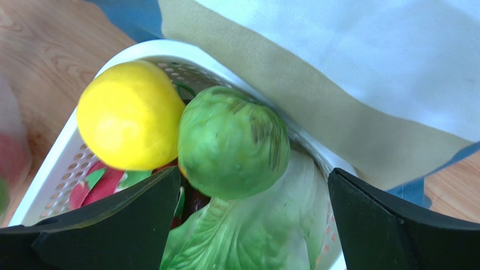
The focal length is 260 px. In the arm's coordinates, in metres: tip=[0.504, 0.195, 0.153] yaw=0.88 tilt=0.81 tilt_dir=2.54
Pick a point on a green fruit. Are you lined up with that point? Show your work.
Green fruit: at (234, 141)
Where the gripper would land if lowered vertically: (252, 173)
Offset right in the image ≈ -0.008 m
Offset up in the image ≈ 0.019 m
Image right, in the arm's axes = (cos(yaw), sin(yaw)) = (cos(0.88), sin(0.88)) = (0.637, 0.771)
Image up, in the arm's axes = (-sin(yaw), cos(yaw)) = (-0.771, 0.637)
Move = offset right × image right + offset up × image up = -0.008 × (0.637, 0.771) + 0.019 × (-0.771, 0.637) = (-0.020, 0.006) m
New position = tip + move = (0.504, 0.195) + (-0.020, 0.006) = (0.484, 0.201) m
Distance to move = √((-0.020)² + 0.006²) = 0.021 m
Lined up (within 0.02 m)? 0.021 ≥ 0.02, so no
